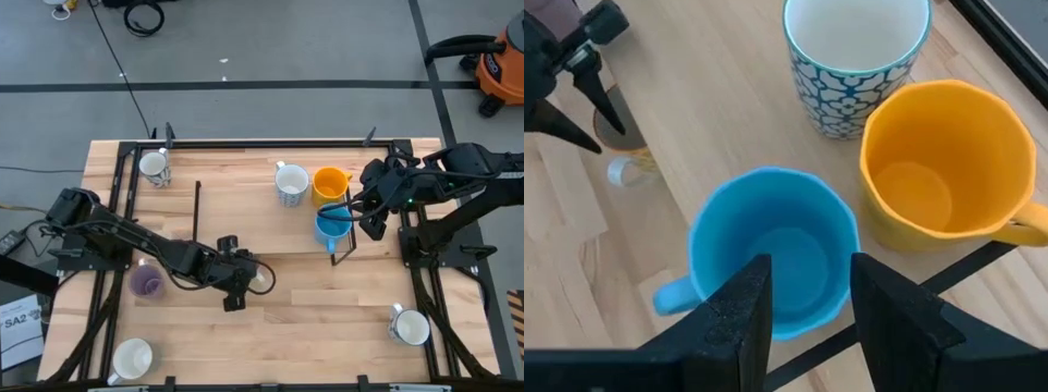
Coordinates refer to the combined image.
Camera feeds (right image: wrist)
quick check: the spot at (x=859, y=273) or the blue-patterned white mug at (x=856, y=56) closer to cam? In the comparison between the spot at (x=859, y=273) and the blue-patterned white mug at (x=856, y=56), the closer to the camera is the spot at (x=859, y=273).
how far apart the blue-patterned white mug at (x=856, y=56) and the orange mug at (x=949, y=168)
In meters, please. Measured in 3D, the distance from the blue-patterned white mug at (x=856, y=56) to the orange mug at (x=949, y=168) is 0.108 meters.
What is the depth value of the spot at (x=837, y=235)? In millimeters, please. The spot at (x=837, y=235) has a depth from the camera of 230 millimeters.
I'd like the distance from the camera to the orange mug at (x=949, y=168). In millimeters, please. From where the picture was taken, the orange mug at (x=949, y=168) is about 272 millimeters away.
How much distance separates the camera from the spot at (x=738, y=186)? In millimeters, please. The spot at (x=738, y=186) is at a depth of 214 millimeters.
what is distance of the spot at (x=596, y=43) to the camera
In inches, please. The distance from the camera to the spot at (x=596, y=43) is 12.7 inches.
